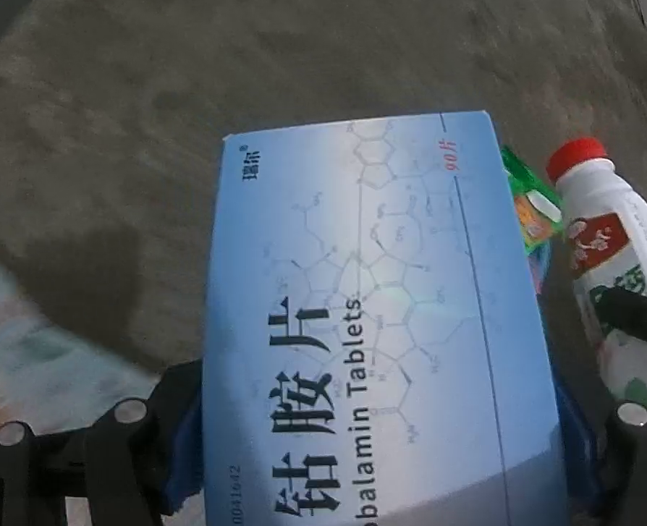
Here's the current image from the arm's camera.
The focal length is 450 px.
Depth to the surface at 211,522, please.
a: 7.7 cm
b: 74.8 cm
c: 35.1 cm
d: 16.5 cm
a

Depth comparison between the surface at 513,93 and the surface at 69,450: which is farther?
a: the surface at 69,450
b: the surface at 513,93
b

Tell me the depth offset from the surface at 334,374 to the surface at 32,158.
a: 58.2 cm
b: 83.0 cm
a

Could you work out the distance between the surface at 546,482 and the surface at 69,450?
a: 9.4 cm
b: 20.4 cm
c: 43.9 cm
a

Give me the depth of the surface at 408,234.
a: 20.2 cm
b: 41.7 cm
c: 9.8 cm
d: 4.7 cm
c

